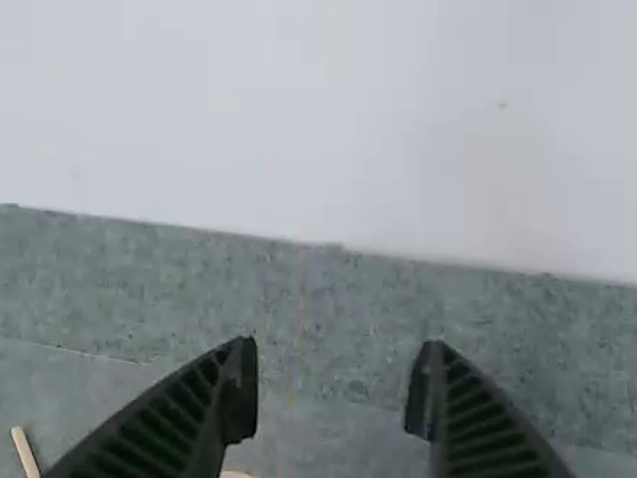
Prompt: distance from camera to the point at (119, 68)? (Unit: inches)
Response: 13 inches.

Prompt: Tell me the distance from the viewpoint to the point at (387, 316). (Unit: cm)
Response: 41 centimeters.

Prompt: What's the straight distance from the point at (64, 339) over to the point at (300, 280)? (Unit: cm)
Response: 15 centimeters.

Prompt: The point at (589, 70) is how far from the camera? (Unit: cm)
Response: 31 centimeters.

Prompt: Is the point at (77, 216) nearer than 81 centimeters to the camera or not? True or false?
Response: True.

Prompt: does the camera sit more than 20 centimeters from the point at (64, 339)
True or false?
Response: True.

